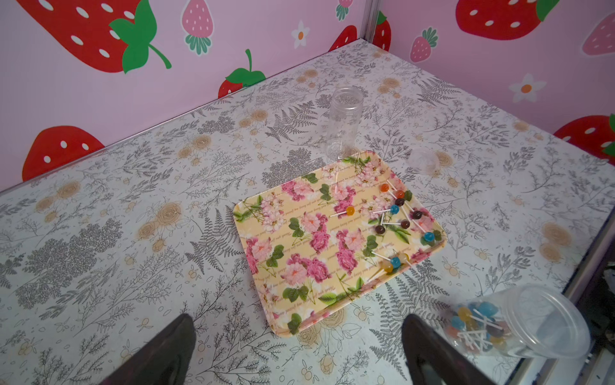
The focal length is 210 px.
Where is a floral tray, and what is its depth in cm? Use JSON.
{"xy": [299, 240], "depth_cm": 34.2}
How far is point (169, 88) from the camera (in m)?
0.500
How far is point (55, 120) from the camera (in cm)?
40.4
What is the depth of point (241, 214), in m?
0.368
